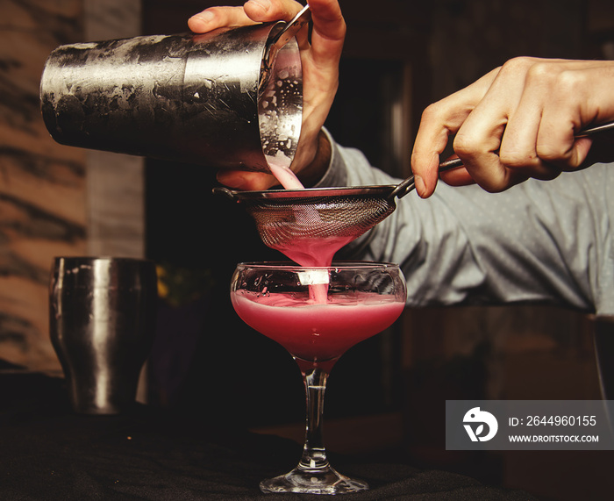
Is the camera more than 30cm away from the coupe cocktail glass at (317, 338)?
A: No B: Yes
B

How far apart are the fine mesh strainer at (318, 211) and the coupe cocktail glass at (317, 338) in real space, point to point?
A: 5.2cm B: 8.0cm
B

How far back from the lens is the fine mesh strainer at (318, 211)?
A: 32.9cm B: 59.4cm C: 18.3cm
B

